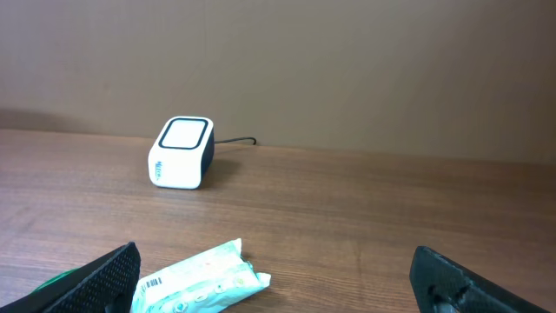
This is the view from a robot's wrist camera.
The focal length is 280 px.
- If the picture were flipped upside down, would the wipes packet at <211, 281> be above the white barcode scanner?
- Yes.
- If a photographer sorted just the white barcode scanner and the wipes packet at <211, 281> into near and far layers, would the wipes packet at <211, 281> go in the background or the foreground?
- The foreground.
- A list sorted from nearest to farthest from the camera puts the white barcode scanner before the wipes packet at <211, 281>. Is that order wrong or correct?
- Wrong.
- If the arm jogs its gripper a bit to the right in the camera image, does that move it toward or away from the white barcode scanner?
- Away from.
